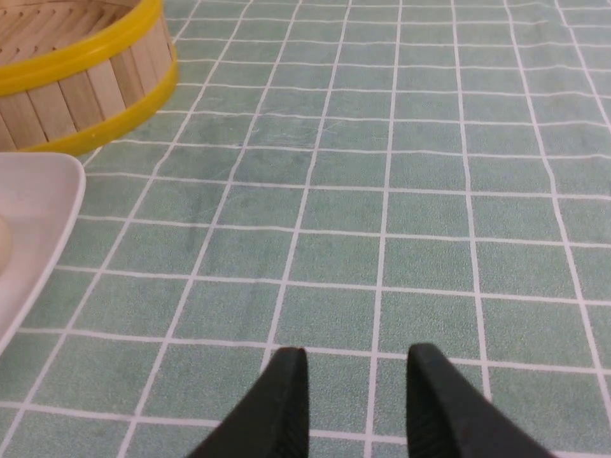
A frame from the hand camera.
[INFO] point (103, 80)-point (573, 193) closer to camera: point (573, 193)
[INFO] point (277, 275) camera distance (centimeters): 29.6
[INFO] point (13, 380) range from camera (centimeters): 26.0
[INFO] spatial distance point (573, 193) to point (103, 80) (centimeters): 29.6
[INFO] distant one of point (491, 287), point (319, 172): point (319, 172)
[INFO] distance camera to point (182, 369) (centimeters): 25.8
